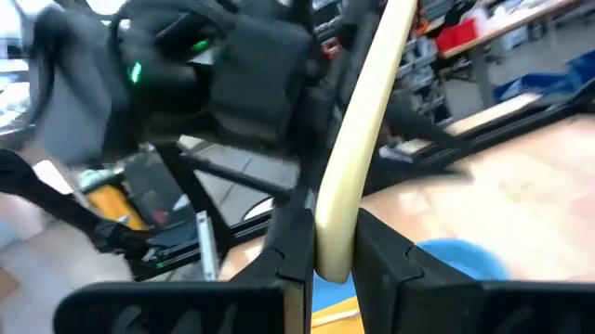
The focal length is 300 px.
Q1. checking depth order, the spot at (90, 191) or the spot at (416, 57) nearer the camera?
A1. the spot at (416, 57)

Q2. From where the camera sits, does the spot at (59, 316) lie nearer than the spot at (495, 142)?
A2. yep

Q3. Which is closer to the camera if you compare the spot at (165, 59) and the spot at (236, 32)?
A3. the spot at (236, 32)

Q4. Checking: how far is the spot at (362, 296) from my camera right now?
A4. 0.083 m

